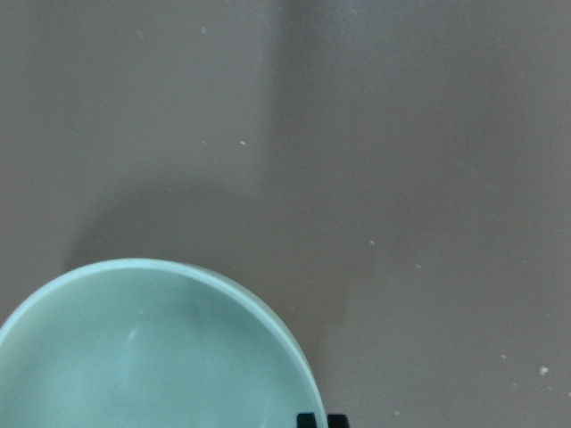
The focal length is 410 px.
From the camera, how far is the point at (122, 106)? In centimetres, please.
19.8 cm
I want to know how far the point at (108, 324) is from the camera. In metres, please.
0.192 m
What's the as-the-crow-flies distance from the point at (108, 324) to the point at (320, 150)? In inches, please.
5.0 in
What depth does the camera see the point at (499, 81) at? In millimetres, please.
186 mm
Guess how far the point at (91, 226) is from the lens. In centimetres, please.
20.4 cm
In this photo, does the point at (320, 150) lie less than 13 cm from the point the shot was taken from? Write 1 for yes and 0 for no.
0
